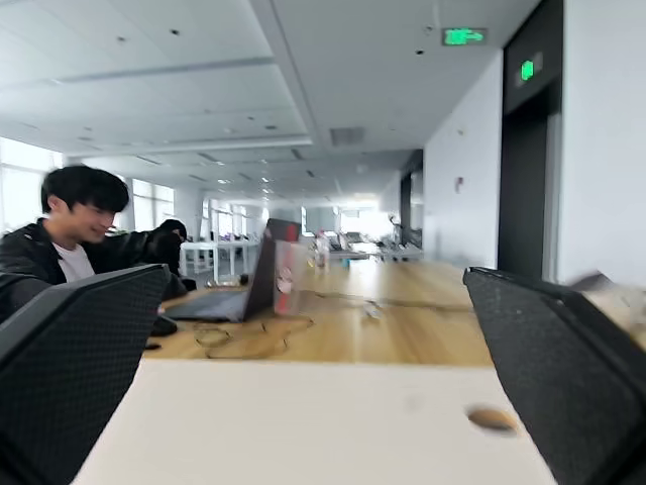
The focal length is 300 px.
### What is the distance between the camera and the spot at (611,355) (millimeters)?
46 mm.

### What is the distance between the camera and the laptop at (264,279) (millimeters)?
723 mm.

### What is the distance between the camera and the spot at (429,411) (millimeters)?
327 mm.

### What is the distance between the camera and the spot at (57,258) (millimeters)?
874 mm.

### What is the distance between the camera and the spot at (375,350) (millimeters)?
511 mm.

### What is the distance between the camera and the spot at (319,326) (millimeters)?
638 mm.

